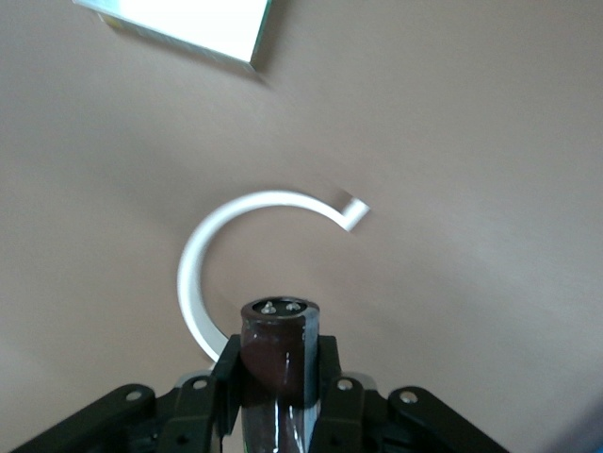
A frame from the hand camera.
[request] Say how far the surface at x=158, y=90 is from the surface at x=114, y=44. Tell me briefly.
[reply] About 49 millimeters.
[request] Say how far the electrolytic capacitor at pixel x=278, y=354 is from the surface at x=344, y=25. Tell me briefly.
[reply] About 257 millimeters.
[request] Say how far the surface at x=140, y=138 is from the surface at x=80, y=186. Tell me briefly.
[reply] About 70 millimeters.
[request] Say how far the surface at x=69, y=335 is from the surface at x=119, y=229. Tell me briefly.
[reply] About 118 millimeters.
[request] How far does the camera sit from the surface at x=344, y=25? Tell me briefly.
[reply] It's about 281 millimeters away.
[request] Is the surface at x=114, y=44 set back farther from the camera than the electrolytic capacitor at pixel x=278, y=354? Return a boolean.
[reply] True
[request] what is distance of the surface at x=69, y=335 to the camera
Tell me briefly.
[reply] Roughly 342 millimeters.
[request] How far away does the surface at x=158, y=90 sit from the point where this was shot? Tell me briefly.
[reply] Roughly 296 millimeters from the viewpoint.
